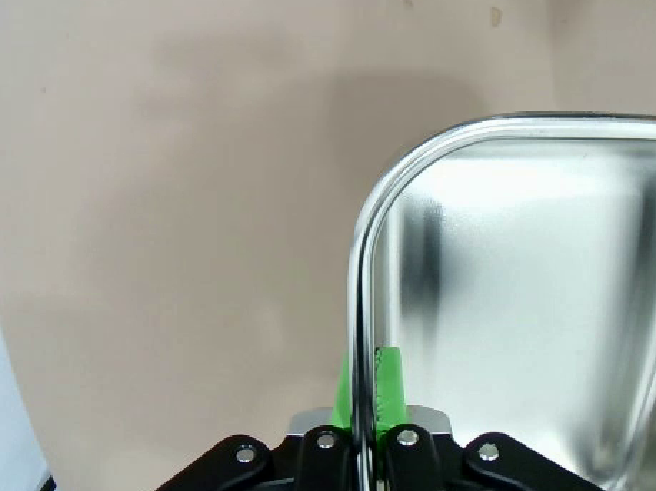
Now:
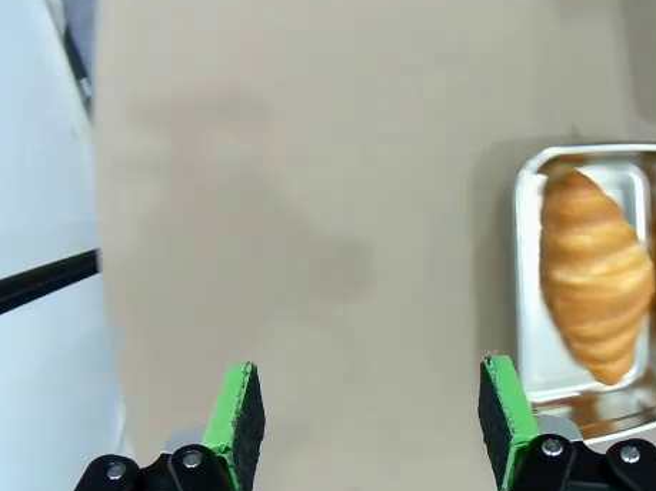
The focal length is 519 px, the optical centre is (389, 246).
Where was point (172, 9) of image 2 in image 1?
out of view
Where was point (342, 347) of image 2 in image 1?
[158, 222]
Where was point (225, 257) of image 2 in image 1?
[55, 138]
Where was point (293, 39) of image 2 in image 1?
out of view
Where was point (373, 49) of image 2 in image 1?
out of view
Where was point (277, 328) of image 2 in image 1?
[101, 205]
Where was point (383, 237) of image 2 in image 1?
[191, 109]
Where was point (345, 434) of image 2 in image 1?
[169, 314]
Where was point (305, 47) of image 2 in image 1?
out of view
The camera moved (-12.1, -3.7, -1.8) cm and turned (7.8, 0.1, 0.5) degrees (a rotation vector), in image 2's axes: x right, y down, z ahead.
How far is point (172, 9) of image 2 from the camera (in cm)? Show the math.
In image 1: out of view, so can't triangulate
Estimated depth ≈ 29.4 cm
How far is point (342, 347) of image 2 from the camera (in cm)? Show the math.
In image 1: (158, 222)
Lens distortion: too large to triangulate
Estimated depth ≈ 33.4 cm
